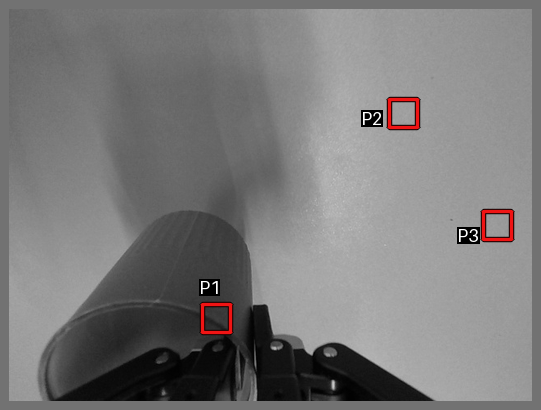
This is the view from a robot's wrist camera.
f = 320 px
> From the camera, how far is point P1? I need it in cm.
11.0 cm
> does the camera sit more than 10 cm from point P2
yes
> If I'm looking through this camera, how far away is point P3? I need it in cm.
22.1 cm
